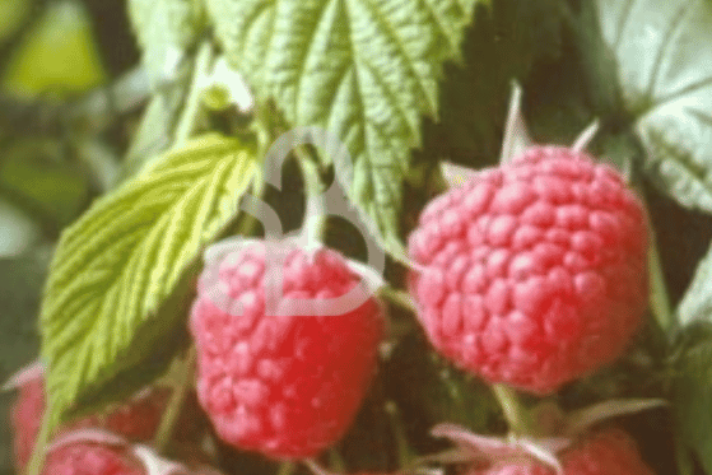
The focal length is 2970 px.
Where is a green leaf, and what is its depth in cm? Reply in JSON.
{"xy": [133, 265], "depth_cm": 29.0}
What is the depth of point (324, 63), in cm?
28.1
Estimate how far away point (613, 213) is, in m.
0.273
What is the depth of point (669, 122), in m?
0.301
